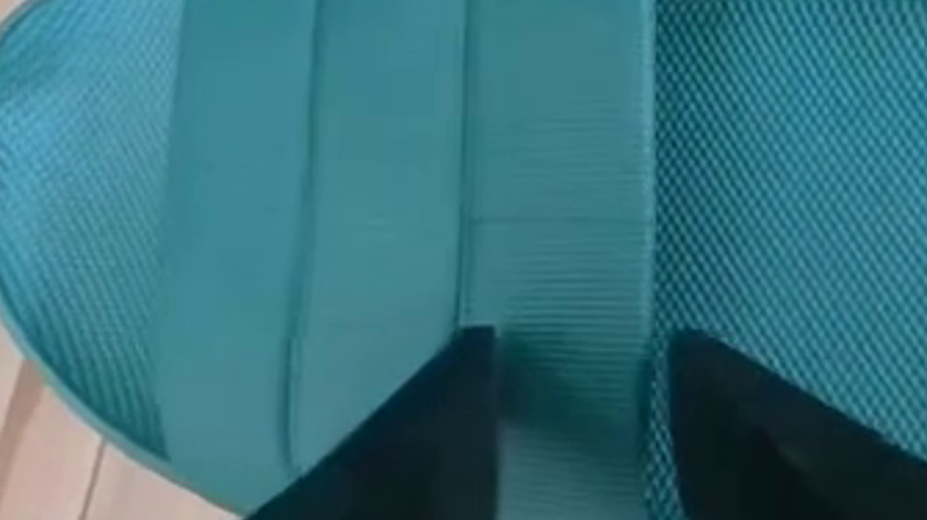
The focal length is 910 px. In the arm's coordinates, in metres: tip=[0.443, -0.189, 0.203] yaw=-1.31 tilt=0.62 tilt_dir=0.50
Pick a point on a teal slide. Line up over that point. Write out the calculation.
Teal slide: at (347, 134)
Where the gripper would land: (608, 363)
Error right in the image ≈ -0.037 m
Error up in the image ≈ 0.033 m
Image right, in the arm's axes = (cos(yaw), sin(yaw)) = (cos(-1.31), sin(-1.31)) = (0.258, -0.966)
Image up, in the arm's axes = (-sin(yaw), cos(yaw)) = (0.966, 0.258)
Move = error right × image right + error up × image up = -0.037 × (0.258, -0.966) + 0.033 × (0.966, 0.258) = (0.022, 0.044) m
Target = tip + move = (0.443, -0.189) + (0.022, 0.044) = (0.465, -0.145) m
Length of the move = √(0.022² + 0.044²) = 0.049 m
Already lined up (within 0.02 m)? 0.049 ≥ 0.02, so no
